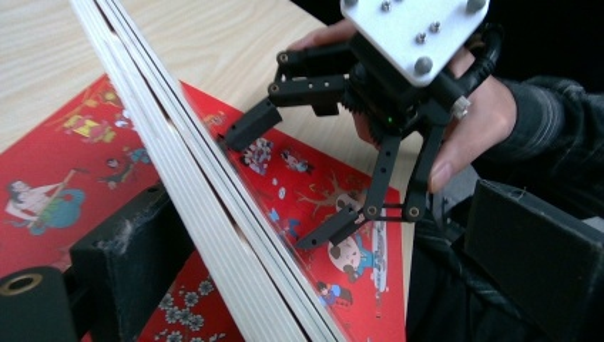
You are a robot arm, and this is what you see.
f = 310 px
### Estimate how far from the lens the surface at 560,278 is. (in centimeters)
About 6.4 cm.

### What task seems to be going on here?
Positioning grippers around a long, pale ridged object

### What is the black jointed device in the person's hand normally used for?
Gripping and picking up objects

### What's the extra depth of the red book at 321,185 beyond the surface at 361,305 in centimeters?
By about 4.6 cm.

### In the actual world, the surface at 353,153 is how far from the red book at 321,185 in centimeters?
About 7.6 cm.

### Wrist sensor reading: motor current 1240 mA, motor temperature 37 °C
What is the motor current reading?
1240 mA

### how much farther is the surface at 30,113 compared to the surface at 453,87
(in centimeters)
3.0 cm more distance.

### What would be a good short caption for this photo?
Hand-held gripper beside a pale ridged bar

